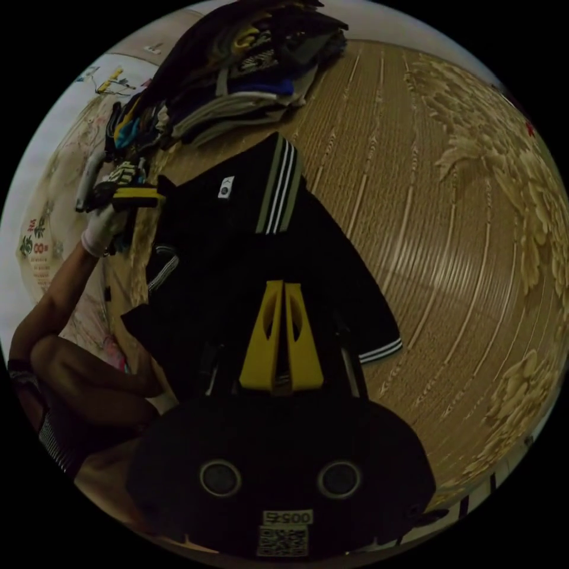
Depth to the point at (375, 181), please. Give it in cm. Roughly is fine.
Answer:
About 15cm from the camera.
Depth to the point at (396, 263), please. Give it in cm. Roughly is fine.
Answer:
About 15cm from the camera.
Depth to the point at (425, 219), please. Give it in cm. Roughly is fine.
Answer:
About 13cm from the camera.
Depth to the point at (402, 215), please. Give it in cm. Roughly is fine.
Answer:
About 14cm from the camera.
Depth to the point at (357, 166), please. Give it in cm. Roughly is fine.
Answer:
About 15cm from the camera.
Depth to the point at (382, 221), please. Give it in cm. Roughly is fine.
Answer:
About 15cm from the camera.
